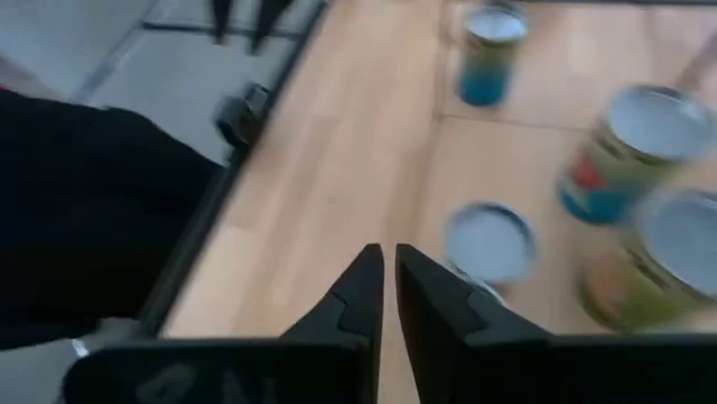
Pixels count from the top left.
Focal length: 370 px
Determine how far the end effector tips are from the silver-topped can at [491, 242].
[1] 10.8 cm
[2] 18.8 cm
2

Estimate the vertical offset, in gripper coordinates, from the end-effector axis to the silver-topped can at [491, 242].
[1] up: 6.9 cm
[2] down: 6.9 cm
2

